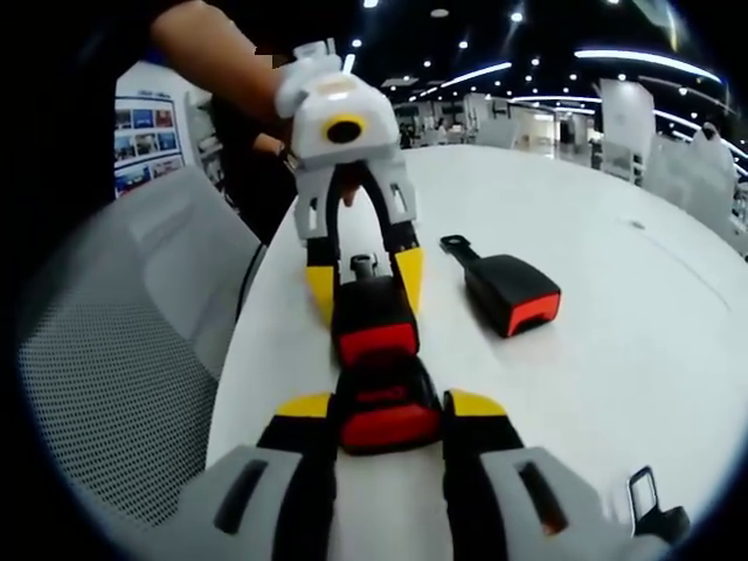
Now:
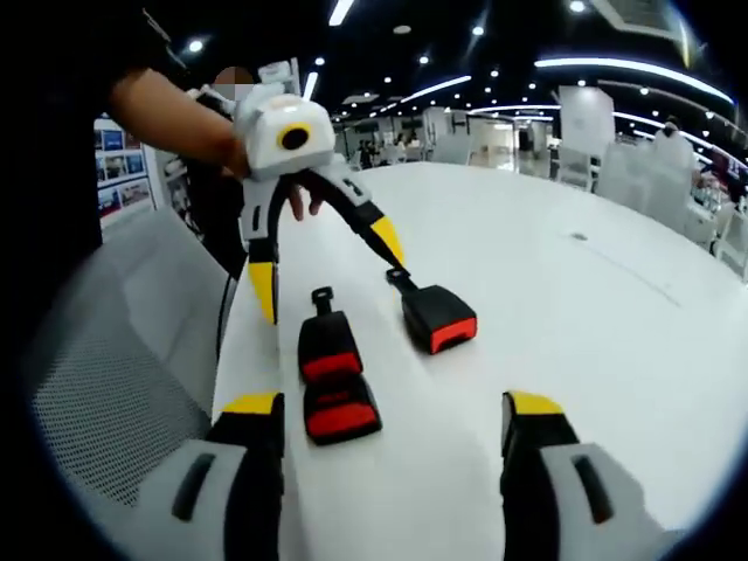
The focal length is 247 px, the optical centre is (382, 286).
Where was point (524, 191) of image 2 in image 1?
[573, 178]
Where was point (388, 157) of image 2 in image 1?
[429, 141]
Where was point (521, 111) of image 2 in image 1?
[562, 102]
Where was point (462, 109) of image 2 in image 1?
[502, 97]
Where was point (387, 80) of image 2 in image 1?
[426, 63]
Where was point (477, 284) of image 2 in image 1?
[546, 260]
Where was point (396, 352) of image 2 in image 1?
[460, 332]
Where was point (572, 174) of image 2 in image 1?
[615, 169]
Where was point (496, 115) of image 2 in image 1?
[536, 104]
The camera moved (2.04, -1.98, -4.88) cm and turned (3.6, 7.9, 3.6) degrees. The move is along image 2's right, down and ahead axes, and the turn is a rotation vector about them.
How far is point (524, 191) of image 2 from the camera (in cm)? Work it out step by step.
Same point in image 1: (573, 178)
Lens distortion: too large to triangulate
Depth by eye ≈ 69.6 cm
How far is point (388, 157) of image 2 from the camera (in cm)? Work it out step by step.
Same point in image 1: (429, 141)
Lens distortion: too large to triangulate
Depth by eye ≈ 485.9 cm
